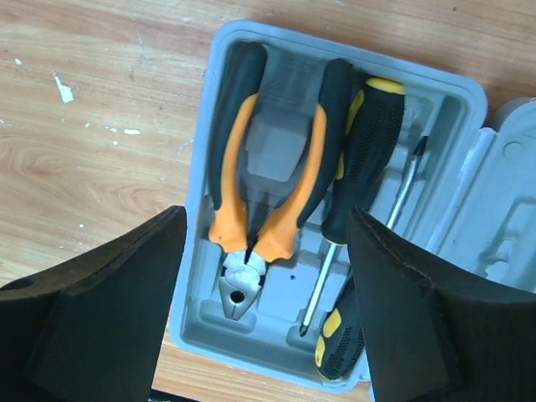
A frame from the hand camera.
[request] If someone meant to list the orange-and-black-handled pliers at pixel <244, 267> and the black-and-yellow screwdriver at pixel <377, 108> from right to left but mistakenly went left to right, which would they name first, the orange-and-black-handled pliers at pixel <244, 267> or the black-and-yellow screwdriver at pixel <377, 108>?
[reply] the orange-and-black-handled pliers
[request] To find the orange-and-black-handled pliers at pixel <244, 267> in the image after spotting the black-and-yellow screwdriver at pixel <377, 108>, should I look left or right?
[reply] left
